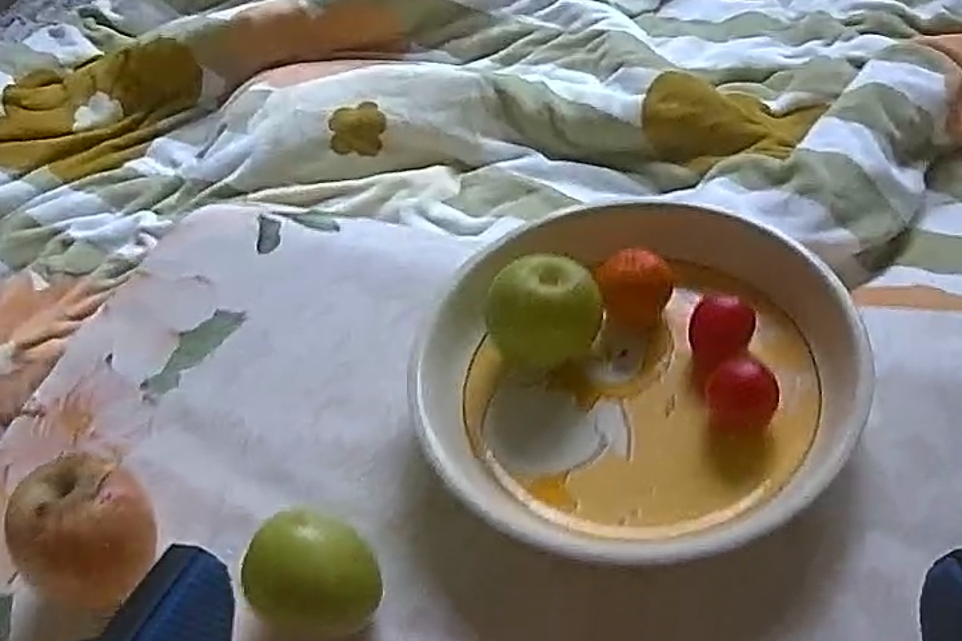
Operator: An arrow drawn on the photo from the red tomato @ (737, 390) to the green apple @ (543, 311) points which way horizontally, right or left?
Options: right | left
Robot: left
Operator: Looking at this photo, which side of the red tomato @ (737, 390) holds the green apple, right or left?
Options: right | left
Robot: left
